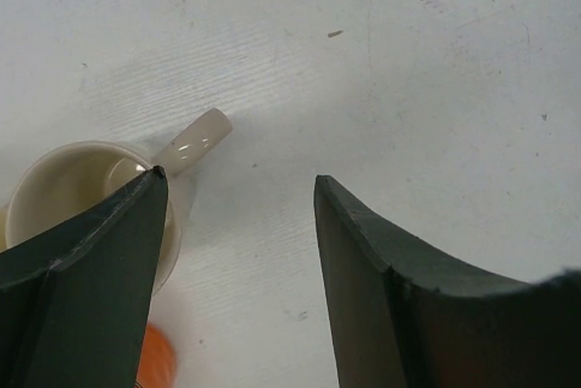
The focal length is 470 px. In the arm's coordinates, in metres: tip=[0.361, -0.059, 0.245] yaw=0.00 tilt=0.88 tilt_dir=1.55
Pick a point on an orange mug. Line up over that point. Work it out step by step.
Orange mug: pixel (155, 376)
Where the gripper would land: (245, 149)
Offset right in the picture ≈ -0.061 m
Offset up in the picture ≈ -0.157 m
Picture right, in the arm's axes = (cos(yaw), sin(yaw)) = (cos(0.00), sin(0.00)) = (1.000, 0.000)
Picture up, in the arm's axes = (-sin(yaw), cos(yaw)) = (0.000, 1.000)
Move = offset right × picture right + offset up × picture up = -0.061 × (1.000, 0.000) + (-0.157) × (0.000, 1.000) = (-0.061, -0.157) m
Target = tip + move = (0.361, -0.059) + (-0.061, -0.157) = (0.300, -0.216) m
Distance to move = √((-0.061)² + (-0.157)²) = 0.168 m
Lined up to begin with (within 0.02 m)? 0.168 ≥ 0.02, so no
